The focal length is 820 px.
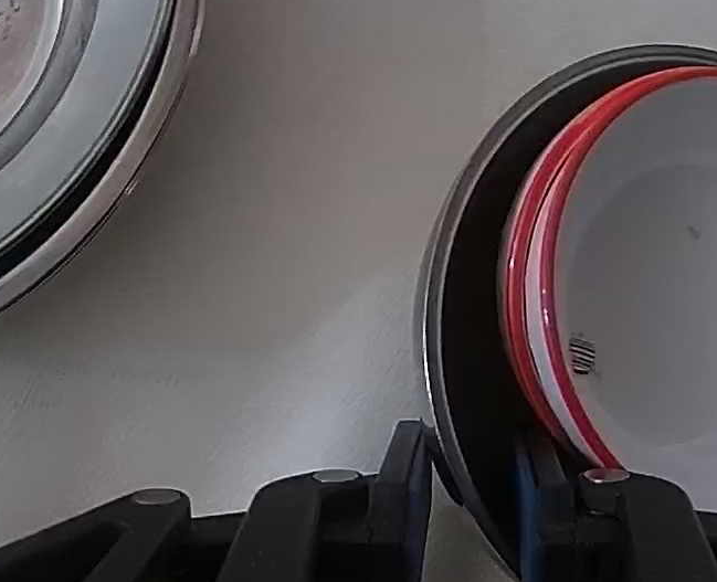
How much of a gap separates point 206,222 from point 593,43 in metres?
0.12

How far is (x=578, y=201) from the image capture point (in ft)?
0.49

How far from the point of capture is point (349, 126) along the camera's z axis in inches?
8.24

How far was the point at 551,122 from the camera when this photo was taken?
0.14 m

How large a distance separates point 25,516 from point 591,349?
0.440 ft

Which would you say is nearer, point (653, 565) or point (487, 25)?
point (653, 565)

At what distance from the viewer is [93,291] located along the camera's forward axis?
0.19 m

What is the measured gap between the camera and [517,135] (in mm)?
143

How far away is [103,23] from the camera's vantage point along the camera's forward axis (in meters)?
0.18

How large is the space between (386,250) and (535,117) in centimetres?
6.9

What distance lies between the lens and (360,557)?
0.10 metres

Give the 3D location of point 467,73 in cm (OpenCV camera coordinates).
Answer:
(2.9, -5.9, 21.7)

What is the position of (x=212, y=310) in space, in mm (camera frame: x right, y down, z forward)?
(-35, 5, 196)

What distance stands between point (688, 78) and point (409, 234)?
8.5 centimetres

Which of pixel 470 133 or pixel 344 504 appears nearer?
pixel 344 504

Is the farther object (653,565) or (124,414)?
(124,414)

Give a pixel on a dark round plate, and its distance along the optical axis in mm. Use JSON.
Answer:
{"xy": [472, 278], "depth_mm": 137}

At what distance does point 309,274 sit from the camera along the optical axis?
201 mm
